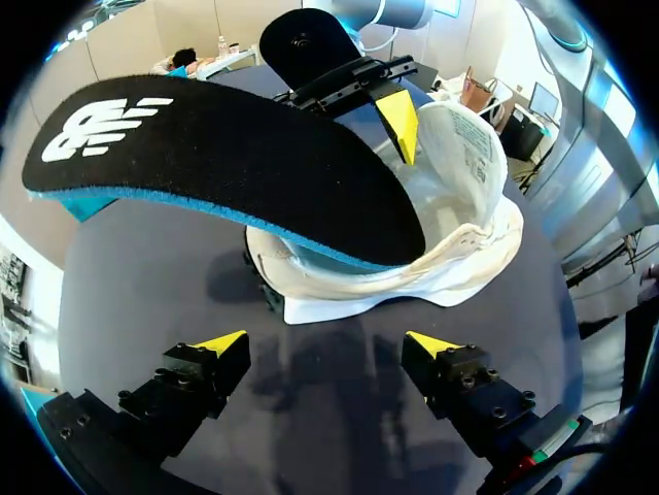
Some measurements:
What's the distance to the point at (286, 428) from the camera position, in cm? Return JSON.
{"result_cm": 14.2}
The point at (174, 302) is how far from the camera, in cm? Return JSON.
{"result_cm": 19.1}
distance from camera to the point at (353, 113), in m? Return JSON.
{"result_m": 0.353}
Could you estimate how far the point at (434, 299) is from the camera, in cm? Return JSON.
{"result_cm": 18.3}
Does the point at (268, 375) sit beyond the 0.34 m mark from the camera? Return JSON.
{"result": false}
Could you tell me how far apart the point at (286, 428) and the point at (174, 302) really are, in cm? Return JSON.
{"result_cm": 17.2}
